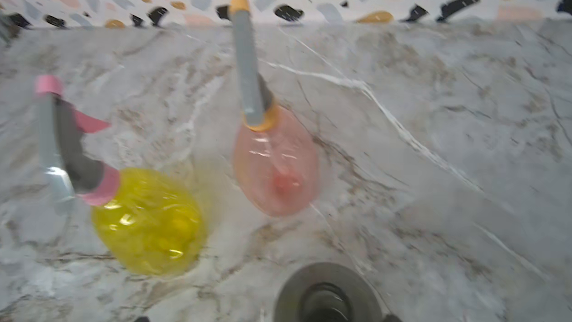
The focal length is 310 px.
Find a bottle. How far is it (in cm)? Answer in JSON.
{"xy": [146, 217], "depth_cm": 26.4}
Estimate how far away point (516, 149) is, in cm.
32.8
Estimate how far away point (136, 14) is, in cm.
58.3
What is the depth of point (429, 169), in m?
0.33
